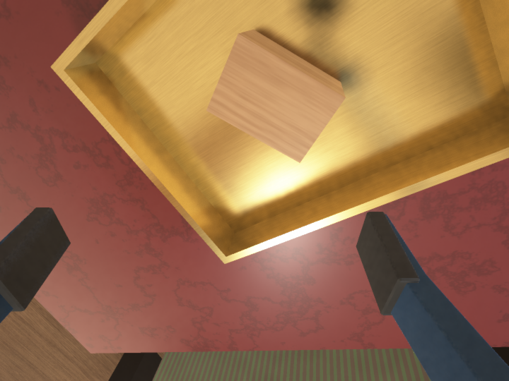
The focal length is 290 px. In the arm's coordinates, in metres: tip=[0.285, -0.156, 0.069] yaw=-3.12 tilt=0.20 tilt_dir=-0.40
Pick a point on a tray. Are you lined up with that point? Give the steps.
Tray: at (365, 154)
Spot straight below the gripper: (258, 134)
Error right in the picture ≈ 0.076 m
Error up in the picture ≈ -0.027 m
Picture right, in the arm's axes = (cos(yaw), sin(yaw)) = (cos(-3.12), sin(-3.12)) = (-1.000, -0.022)
Picture up, in the arm's axes = (-sin(yaw), cos(yaw)) = (0.022, -1.000)
Move = error right * picture right + error up * picture up = 0.076 * (-1.000, -0.022) + (-0.027) * (0.022, -1.000) = (-0.077, 0.025) m
New position = tip + move = (0.285, -0.156) + (-0.077, 0.025) = (0.208, -0.131) m
Distance to move = sqrt((-0.077)^2 + 0.025^2) = 0.081 m
Lined up (within 0.02 m)? 0.081 >= 0.02, so no
